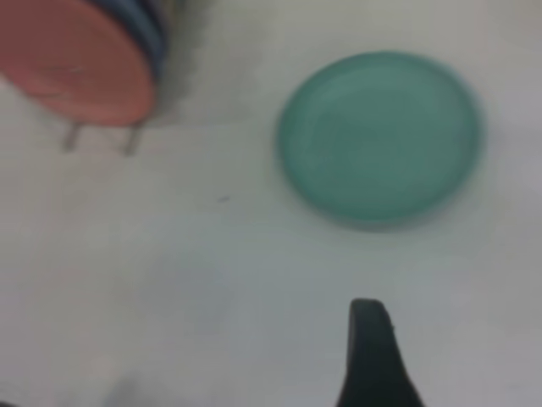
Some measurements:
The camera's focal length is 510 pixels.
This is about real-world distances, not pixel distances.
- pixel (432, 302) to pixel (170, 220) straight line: 272mm.
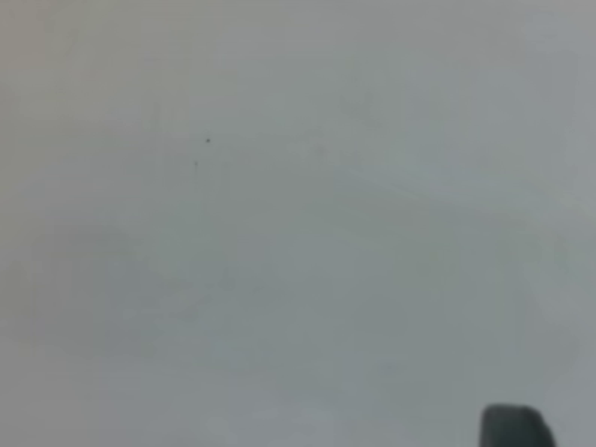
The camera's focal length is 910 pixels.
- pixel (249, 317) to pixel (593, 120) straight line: 242mm.
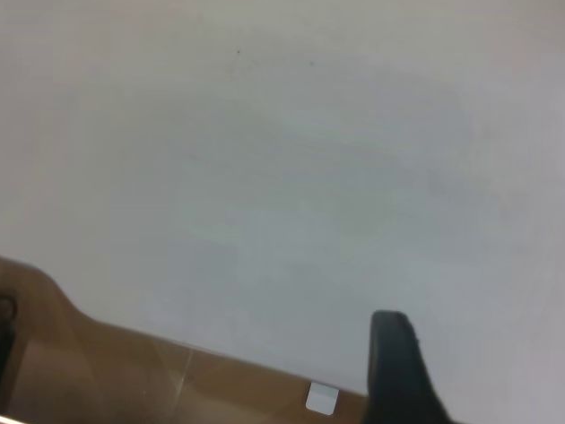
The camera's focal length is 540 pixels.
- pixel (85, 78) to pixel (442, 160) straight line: 306mm.
